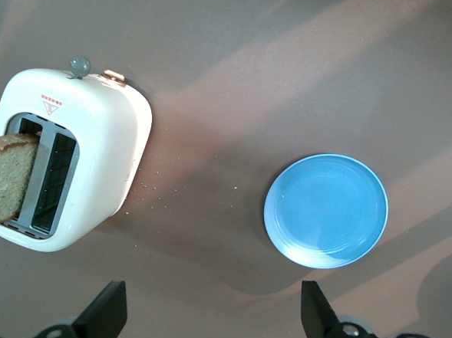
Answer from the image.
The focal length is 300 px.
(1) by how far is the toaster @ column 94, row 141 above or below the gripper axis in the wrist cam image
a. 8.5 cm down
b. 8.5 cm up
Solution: b. 8.5 cm up
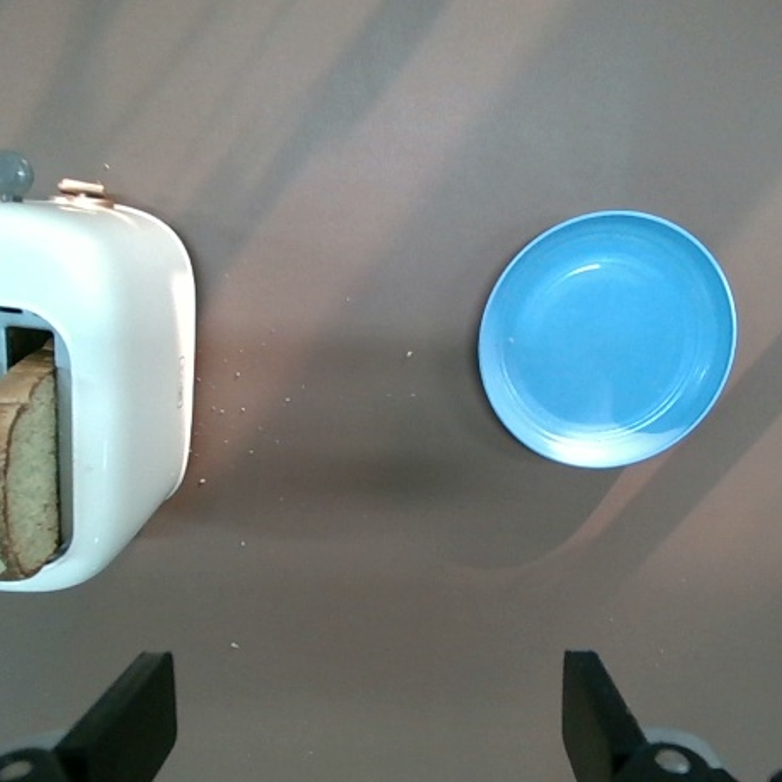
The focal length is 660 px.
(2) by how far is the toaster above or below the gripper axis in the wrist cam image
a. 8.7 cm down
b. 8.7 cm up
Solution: b. 8.7 cm up
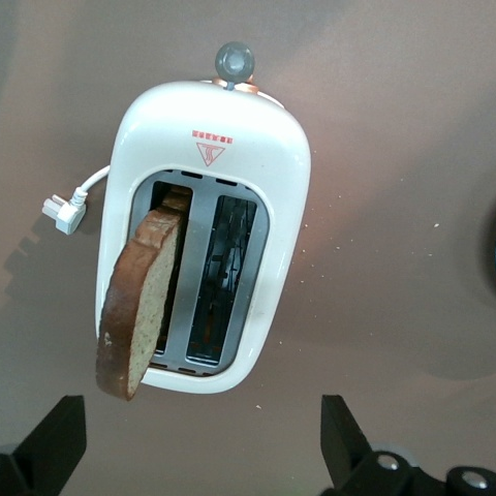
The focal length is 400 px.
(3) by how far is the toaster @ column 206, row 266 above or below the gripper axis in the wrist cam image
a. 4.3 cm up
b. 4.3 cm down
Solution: a. 4.3 cm up
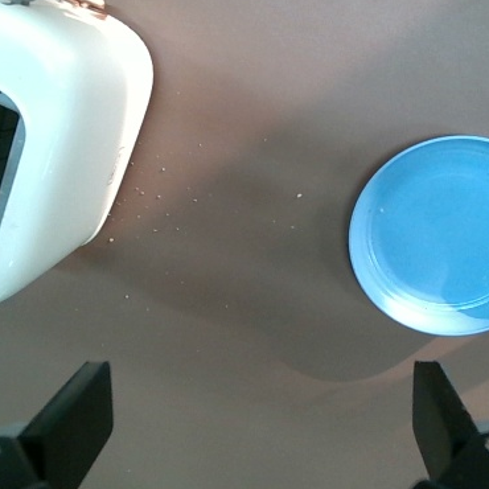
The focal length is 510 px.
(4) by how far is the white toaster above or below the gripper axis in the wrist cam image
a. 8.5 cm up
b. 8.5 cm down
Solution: a. 8.5 cm up
